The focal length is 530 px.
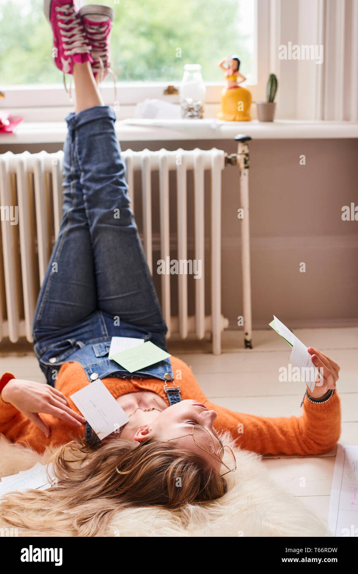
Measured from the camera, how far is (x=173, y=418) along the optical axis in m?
0.97

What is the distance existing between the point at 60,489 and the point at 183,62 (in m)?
1.60

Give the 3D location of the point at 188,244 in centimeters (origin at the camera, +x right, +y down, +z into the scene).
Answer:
(4, -15, 193)

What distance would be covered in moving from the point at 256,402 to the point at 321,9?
4.30 feet

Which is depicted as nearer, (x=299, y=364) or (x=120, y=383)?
(x=299, y=364)

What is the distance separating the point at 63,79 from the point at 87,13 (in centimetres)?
33

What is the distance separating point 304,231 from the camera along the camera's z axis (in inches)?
77.2

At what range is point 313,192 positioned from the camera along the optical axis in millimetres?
1930

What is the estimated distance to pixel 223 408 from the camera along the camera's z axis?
1198 mm

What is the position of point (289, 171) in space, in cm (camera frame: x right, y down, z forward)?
(40, -42, 191)

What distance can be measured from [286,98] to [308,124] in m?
0.26

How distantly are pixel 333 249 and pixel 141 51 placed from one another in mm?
1021

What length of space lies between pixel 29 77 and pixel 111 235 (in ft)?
2.97

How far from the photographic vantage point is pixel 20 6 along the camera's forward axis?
1902mm

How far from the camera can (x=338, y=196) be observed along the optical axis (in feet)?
6.36

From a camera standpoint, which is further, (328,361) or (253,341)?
(253,341)

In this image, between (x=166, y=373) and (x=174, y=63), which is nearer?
(x=166, y=373)

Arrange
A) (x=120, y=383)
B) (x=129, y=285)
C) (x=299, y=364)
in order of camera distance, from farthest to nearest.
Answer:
1. (x=129, y=285)
2. (x=120, y=383)
3. (x=299, y=364)

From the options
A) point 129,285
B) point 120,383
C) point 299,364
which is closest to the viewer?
point 299,364

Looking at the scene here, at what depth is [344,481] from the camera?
1.09 metres

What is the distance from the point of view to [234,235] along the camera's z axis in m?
1.95

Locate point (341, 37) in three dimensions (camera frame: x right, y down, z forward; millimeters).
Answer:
(544, -835, 1771)

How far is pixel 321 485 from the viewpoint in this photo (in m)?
1.09
